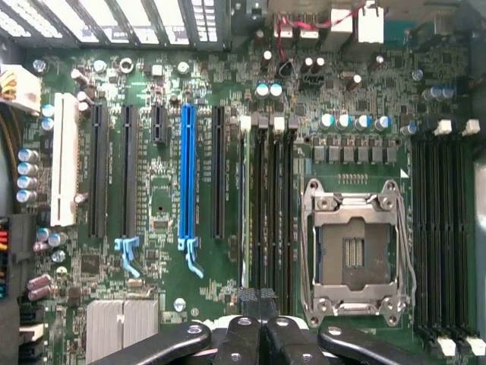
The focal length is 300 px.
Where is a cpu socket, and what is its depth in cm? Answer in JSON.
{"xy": [355, 255], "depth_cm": 21.1}
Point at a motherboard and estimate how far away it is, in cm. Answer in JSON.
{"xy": [168, 191], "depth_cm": 21.0}
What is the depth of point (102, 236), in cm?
20.1
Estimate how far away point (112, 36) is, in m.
0.201
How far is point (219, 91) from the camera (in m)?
0.214
